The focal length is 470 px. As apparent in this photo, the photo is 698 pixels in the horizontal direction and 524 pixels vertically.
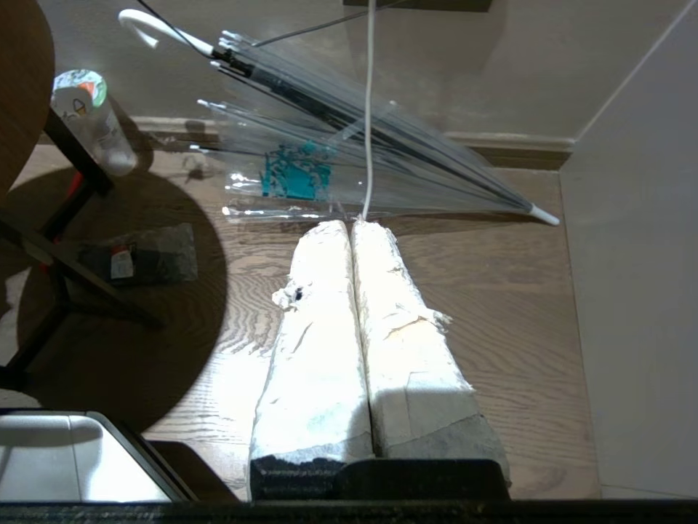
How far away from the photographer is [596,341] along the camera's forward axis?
0.745 metres

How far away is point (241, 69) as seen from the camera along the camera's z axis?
0.596 metres

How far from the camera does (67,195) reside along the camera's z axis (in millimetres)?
805

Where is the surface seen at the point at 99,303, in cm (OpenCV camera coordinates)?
(-39.5, 6.5, 70.9)

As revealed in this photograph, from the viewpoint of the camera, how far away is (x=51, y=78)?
36.5cm

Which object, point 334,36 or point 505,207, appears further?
point 505,207

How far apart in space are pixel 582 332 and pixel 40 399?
86.1cm

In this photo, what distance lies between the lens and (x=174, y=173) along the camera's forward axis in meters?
0.830

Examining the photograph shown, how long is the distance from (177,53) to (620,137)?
2.100 feet

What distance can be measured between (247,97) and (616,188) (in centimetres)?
54.1

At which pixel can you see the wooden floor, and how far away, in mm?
[494, 306], 797 mm

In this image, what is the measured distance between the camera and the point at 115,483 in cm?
42.8

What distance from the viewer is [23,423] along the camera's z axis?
0.437 m

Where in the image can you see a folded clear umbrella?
(350, 137)

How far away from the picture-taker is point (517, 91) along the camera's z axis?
71.5cm

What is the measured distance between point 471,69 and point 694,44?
24.7cm

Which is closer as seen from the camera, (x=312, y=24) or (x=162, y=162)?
(x=312, y=24)

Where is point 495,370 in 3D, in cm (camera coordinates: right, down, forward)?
(22.9, 17.1, 76.6)

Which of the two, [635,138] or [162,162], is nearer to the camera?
[635,138]
